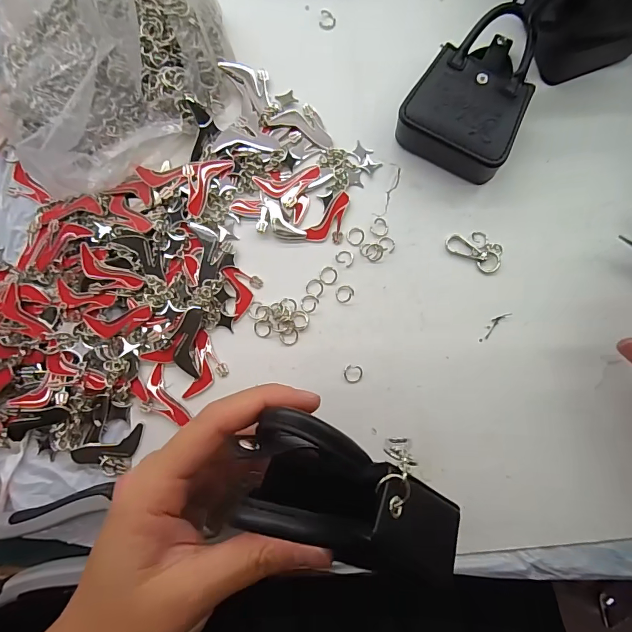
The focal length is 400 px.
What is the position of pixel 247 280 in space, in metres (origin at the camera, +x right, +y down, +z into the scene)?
(-0.047, -0.025, 0.285)

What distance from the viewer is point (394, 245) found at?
284 mm

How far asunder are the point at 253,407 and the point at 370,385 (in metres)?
0.12

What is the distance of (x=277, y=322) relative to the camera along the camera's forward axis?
28.0 centimetres

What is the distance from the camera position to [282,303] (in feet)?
0.92

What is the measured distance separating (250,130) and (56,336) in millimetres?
193

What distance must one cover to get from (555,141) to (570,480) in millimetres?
241

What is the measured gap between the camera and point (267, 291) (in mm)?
285

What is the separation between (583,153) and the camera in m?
0.29

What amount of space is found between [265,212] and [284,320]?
0.08m

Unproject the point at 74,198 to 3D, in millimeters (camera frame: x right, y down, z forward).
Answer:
(-171, -84, 298)

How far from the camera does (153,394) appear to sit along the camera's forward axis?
0.28m

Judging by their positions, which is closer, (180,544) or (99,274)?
(180,544)

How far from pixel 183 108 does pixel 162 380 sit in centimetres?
18.7

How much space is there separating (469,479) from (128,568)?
0.20m

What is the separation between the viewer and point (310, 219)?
29.0 centimetres

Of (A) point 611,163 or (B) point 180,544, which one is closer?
(B) point 180,544

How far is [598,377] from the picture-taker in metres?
0.27

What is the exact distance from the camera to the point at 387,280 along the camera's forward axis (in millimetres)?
283

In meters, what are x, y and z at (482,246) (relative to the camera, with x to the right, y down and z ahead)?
(0.118, -0.049, 0.279)

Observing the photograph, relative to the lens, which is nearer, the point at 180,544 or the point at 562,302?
the point at 180,544
